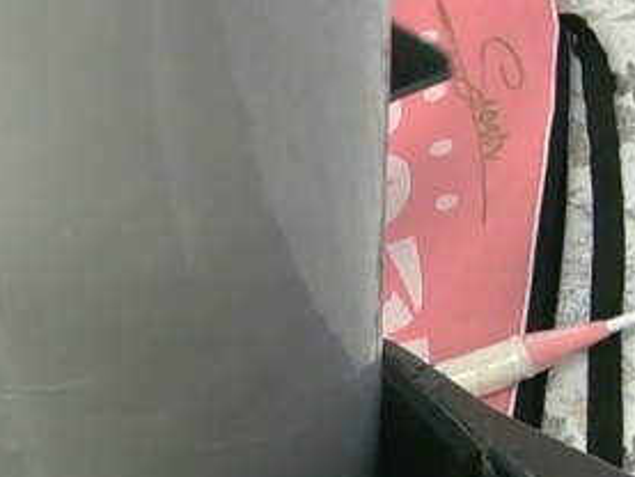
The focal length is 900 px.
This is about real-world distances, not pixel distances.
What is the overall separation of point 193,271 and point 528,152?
0.598 meters

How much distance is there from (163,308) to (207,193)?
1.1 centimetres

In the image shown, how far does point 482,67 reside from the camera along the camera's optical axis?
0.733m

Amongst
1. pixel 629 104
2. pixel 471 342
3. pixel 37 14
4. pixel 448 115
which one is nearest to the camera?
pixel 37 14

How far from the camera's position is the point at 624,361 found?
20.90 inches

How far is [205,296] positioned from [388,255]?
1.895 feet

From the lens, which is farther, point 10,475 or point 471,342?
point 471,342

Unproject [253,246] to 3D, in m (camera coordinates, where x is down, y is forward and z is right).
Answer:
(0.001, 0.078, -0.006)

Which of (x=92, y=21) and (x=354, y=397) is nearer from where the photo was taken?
(x=92, y=21)

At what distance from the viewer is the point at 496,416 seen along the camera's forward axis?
11.0 centimetres

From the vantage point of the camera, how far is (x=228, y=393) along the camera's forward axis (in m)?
0.085

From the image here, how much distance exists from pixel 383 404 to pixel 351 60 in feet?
0.212

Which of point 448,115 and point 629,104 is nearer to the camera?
point 629,104

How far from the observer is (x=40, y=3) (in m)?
0.060

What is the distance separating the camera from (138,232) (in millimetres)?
72

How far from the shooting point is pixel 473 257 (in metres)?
0.614

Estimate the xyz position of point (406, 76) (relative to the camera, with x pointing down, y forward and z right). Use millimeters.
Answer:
(-72, 411, 38)

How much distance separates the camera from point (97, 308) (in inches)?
2.92

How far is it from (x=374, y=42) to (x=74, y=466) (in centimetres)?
4.9

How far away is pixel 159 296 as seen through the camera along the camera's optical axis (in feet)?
0.248

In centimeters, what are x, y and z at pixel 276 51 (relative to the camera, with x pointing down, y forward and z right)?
(-1.4, 7.0, -0.3)

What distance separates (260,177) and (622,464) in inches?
18.19

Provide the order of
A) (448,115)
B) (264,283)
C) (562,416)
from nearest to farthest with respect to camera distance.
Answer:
1. (264,283)
2. (562,416)
3. (448,115)
